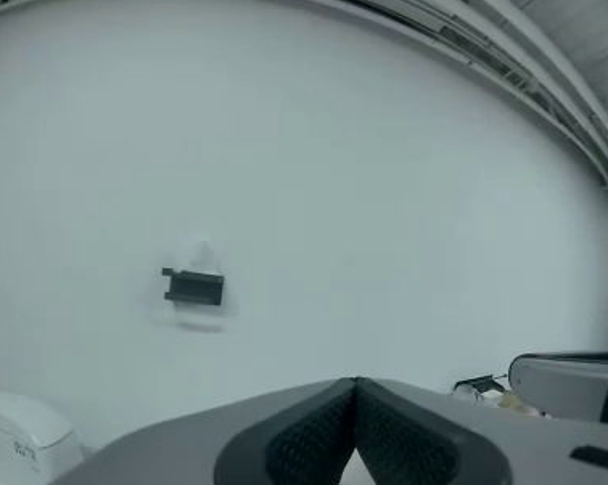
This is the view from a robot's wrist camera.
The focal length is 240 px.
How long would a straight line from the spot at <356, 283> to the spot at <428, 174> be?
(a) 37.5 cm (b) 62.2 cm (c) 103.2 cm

b

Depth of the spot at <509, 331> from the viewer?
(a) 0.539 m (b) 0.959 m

b

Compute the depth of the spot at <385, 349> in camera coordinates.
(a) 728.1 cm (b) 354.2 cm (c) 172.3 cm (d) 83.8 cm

d

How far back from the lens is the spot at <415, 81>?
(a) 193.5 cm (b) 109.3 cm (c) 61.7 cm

b

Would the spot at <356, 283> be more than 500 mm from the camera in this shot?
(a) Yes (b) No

a

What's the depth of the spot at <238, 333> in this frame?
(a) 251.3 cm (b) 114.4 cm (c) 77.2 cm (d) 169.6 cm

c

